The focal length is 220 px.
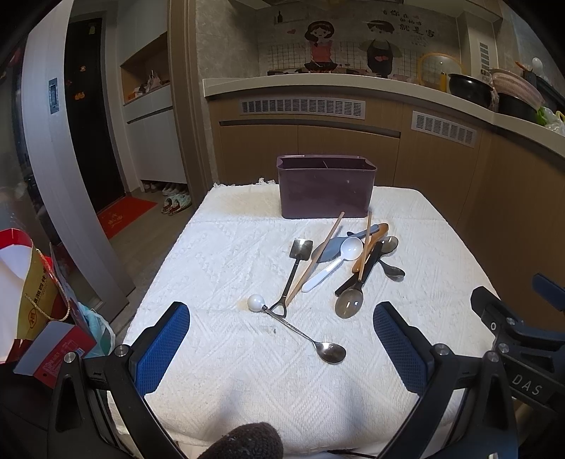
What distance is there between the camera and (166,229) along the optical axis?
4.421ft

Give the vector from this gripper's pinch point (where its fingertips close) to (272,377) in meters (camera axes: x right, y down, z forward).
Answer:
(-0.009, 0.108, 0.065)

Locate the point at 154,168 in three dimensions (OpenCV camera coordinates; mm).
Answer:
(-1184, -674, 1702)

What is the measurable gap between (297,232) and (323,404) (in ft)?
0.939

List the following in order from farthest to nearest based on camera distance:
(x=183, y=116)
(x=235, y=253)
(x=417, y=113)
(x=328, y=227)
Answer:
1. (x=183, y=116)
2. (x=417, y=113)
3. (x=328, y=227)
4. (x=235, y=253)

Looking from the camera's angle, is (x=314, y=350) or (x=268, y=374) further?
(x=314, y=350)

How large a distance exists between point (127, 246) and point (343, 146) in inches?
56.32

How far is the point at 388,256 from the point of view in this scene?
1.095 ft

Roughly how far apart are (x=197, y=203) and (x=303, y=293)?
1.156m

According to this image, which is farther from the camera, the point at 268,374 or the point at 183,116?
the point at 183,116

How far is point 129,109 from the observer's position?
54.74 inches

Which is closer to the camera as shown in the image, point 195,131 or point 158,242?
point 195,131

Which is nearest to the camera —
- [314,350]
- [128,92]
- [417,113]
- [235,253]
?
[314,350]

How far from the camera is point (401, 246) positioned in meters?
0.350

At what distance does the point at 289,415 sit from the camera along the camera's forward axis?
16.1 centimetres

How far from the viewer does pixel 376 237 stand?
0.362 metres

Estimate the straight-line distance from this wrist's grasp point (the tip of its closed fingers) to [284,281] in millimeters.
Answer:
175

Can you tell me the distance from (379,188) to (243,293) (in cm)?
45.9

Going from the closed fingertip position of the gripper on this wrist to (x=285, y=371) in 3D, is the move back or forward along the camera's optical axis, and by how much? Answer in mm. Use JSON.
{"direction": "forward", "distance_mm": 70}

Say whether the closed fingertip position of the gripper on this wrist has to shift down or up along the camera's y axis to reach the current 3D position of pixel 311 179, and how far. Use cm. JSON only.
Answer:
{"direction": "up", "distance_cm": 14.3}

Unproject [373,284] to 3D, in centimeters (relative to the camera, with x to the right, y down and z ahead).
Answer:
(13.3, 6.3, 29.1)

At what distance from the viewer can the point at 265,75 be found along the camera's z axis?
1.245 metres

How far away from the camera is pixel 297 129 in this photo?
0.875m

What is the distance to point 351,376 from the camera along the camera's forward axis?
18.9cm

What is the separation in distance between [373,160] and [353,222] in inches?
22.15

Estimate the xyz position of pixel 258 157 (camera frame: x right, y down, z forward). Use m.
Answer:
(-0.114, -0.421, 1.046)

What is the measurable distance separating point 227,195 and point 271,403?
0.467 m
